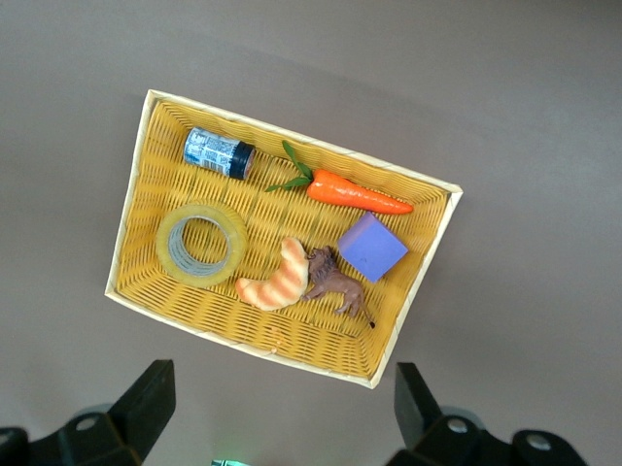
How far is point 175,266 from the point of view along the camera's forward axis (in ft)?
1.626

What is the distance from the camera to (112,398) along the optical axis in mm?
608

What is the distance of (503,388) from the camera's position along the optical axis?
1.882 ft

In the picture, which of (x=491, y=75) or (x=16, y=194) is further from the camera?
(x=16, y=194)

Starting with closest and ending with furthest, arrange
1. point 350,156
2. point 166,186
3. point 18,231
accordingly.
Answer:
point 350,156, point 166,186, point 18,231

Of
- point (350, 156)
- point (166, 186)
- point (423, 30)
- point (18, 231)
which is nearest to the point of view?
point (350, 156)

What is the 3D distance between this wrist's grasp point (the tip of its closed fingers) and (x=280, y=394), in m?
0.473

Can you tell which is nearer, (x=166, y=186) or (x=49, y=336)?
(x=166, y=186)

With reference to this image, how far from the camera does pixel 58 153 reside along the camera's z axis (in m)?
0.522

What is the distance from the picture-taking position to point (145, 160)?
467 mm

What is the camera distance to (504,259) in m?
0.530

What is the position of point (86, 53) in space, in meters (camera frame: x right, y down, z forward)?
(-0.299, -0.239, 0.492)

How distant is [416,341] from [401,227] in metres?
0.177

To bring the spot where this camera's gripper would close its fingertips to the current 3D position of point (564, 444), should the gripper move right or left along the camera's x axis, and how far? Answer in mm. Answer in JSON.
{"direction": "right", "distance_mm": 75}

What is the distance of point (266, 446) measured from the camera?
617mm

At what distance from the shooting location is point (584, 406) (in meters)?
0.574

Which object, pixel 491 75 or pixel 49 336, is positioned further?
pixel 49 336

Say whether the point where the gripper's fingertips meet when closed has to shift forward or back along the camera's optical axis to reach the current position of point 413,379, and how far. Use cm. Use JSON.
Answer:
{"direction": "back", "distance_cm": 3.3}

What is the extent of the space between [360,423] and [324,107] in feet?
1.596

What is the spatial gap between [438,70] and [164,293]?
1.562ft

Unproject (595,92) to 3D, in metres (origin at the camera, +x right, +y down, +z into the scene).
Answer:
(0.362, -0.182, 0.478)

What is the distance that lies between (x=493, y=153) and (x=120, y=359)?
63.2 cm

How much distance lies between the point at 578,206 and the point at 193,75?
54.8 cm

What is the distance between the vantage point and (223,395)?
23.55 inches

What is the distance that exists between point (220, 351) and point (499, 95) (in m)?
0.537

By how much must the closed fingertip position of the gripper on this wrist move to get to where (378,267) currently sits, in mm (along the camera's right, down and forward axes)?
(92, -18, 309)

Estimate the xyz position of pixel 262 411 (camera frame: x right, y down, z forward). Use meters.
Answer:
(-0.081, 0.284, 0.601)
